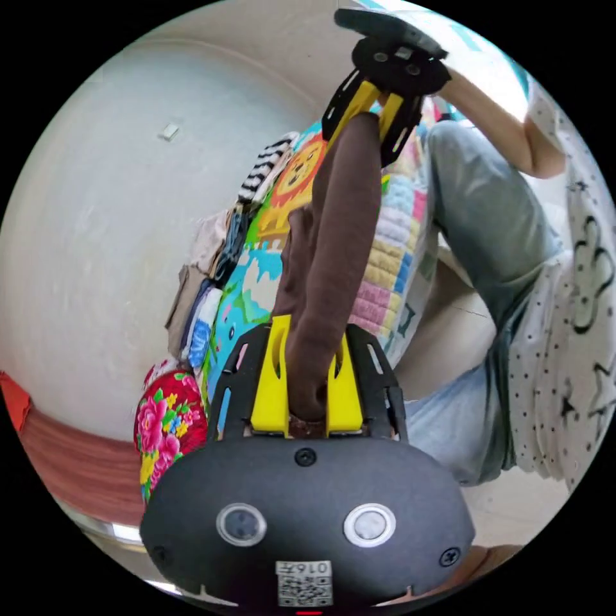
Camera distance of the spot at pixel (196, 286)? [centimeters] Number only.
90.7
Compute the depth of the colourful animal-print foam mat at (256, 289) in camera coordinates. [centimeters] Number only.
63.6
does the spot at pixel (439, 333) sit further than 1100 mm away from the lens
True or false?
False.
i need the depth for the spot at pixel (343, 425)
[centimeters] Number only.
6.0
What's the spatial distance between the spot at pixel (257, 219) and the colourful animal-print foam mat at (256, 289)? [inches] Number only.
18.9
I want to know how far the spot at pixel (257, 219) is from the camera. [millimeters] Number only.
861
